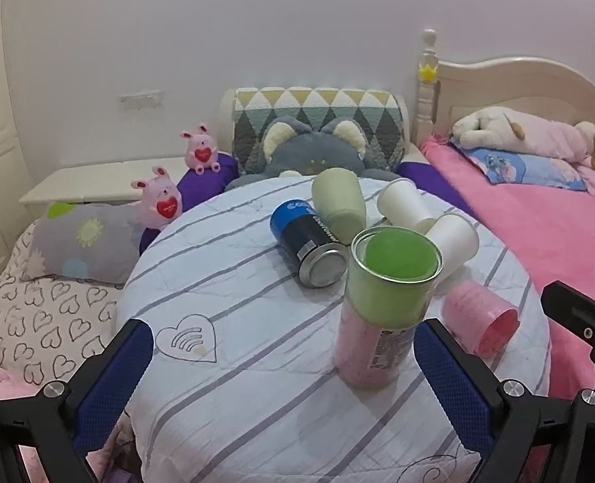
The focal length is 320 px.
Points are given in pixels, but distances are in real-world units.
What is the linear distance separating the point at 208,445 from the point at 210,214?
365 millimetres

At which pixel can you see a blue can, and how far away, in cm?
[309,242], 35.1 cm

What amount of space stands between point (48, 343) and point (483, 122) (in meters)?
1.797

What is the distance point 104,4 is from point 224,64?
0.697 meters

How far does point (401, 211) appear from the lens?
0.435 m

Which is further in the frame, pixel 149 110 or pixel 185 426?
pixel 149 110

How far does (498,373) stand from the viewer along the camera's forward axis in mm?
251

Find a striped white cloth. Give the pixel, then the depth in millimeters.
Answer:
[248, 345], 296 millimeters

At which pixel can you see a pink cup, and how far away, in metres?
[480, 317], 0.258 metres

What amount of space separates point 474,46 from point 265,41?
924mm

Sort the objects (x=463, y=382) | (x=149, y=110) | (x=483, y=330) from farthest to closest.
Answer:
(x=149, y=110) > (x=483, y=330) > (x=463, y=382)

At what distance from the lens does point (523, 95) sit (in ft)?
3.672

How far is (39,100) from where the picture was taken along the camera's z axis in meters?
1.182

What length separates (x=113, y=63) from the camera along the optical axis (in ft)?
3.701

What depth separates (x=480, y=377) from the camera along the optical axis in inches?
2.94

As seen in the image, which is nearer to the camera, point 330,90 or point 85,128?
point 330,90

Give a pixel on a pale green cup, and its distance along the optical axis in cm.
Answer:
[337,202], 42.5 cm

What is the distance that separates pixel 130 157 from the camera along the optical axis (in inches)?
56.20

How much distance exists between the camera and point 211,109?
1.291 metres

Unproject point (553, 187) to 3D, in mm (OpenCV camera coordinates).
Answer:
(1039, -204, 957)

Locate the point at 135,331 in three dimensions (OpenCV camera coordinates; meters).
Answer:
(-0.054, 0.031, 0.094)
